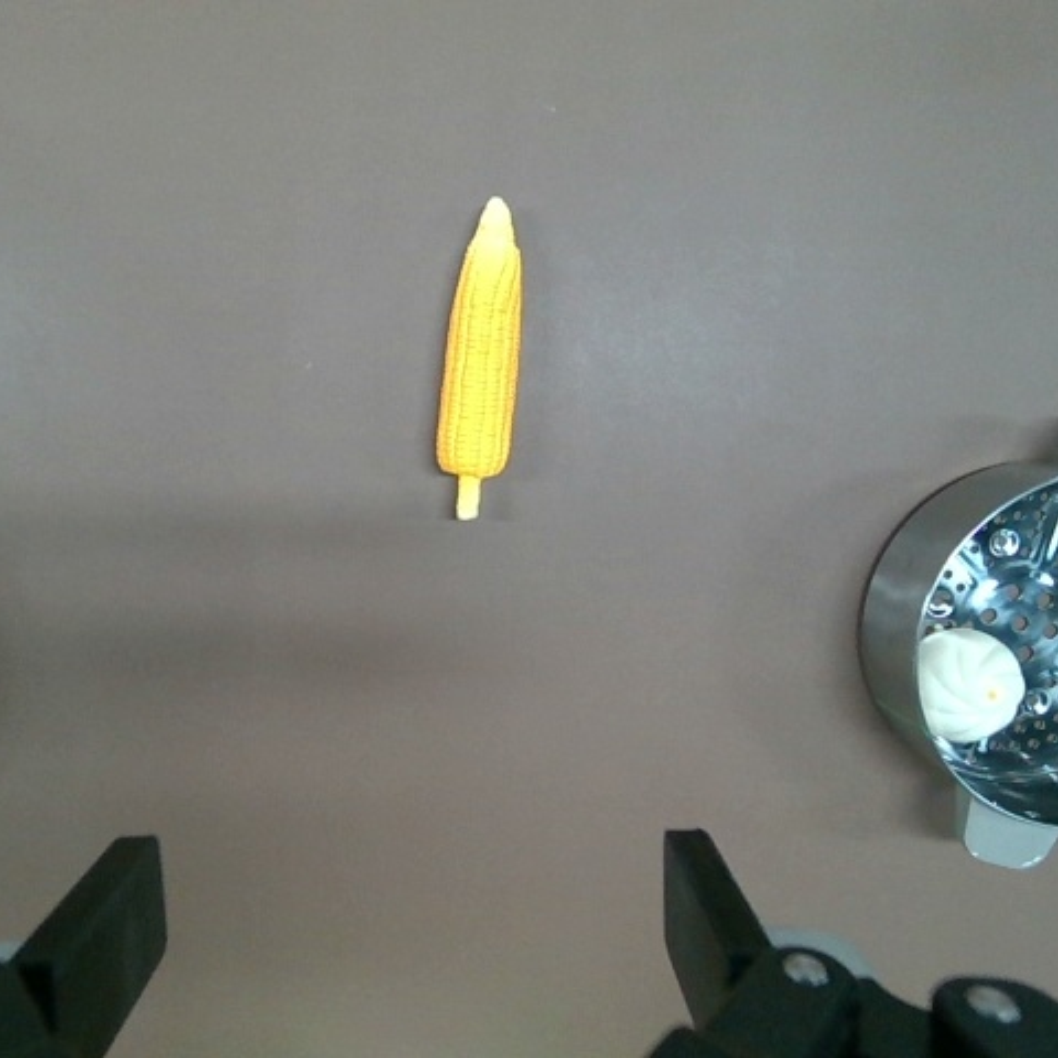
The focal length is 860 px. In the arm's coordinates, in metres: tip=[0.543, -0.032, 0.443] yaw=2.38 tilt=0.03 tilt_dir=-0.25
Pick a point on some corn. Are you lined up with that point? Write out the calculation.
Corn: pixel (474, 408)
Going straight down, the gripper lands at: (468, 534)
Gap right in the image ≈ 0.006 m
Gap up in the image ≈ 0.087 m
Image right, in the arm's axes = (cos(yaw), sin(yaw)) = (cos(2.38), sin(2.38)) = (-0.724, 0.690)
Image up, in the arm's axes = (-sin(yaw), cos(yaw)) = (-0.690, -0.724)
Move = gap right × image right + gap up × image up = 0.006 × (-0.724, 0.690) + 0.087 × (-0.690, -0.724) = (-0.064, -0.059) m
Target = tip + move = (0.543, -0.032) + (-0.064, -0.059) = (0.479, -0.091) m
Distance to move = √((-0.064)² + (-0.059)²) = 0.087 m
Lined up (within 0.02 m)? 0.087 ≥ 0.02, so no
